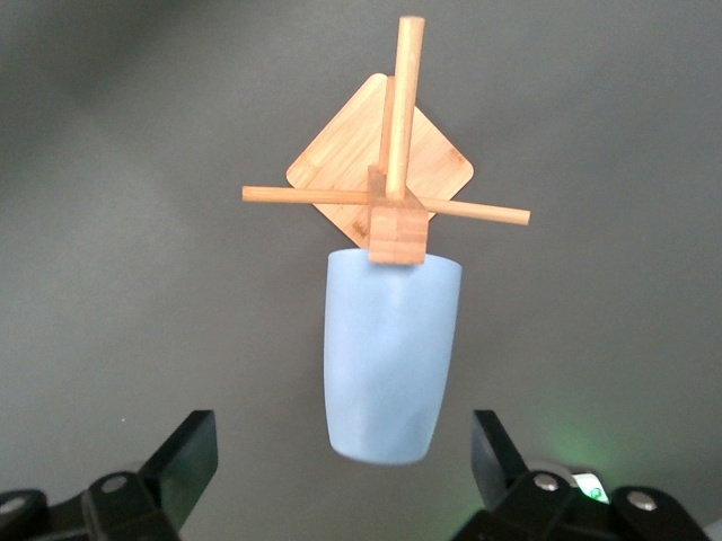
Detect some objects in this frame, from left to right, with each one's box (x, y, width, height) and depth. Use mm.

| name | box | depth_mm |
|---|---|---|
| wooden mug rack | [243, 17, 287, 248] | 493 |
| light blue cup | [324, 249, 137, 215] | 215 |

